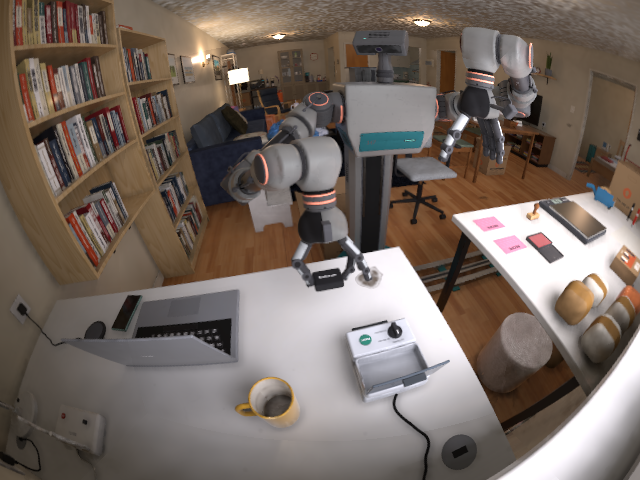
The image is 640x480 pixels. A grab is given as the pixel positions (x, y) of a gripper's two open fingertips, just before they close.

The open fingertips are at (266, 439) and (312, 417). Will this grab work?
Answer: No

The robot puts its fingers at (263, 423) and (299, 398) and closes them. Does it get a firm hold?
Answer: Yes

